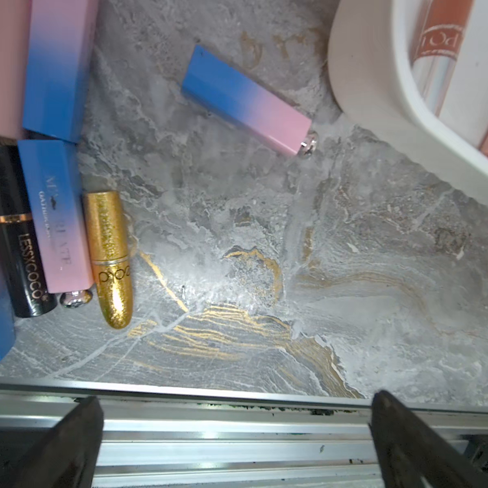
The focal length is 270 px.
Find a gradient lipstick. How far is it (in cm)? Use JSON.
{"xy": [247, 99], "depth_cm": 13.8}
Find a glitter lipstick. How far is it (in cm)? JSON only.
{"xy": [109, 258], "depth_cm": 14.3}
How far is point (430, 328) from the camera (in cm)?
24.9
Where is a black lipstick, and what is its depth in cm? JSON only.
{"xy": [11, 236], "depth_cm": 12.9}
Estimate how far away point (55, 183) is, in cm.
12.7
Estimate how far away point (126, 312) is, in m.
0.154
